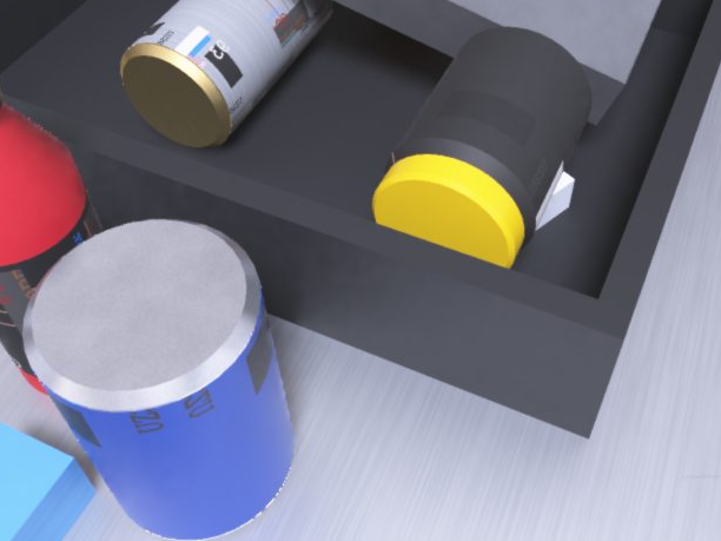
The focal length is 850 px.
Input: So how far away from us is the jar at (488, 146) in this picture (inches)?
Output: 13.2
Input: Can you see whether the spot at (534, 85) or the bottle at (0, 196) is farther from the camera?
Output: spot at (534, 85)
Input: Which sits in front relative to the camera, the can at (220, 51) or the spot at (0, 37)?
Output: can at (220, 51)
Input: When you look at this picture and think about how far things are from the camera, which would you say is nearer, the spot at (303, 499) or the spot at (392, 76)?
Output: spot at (303, 499)
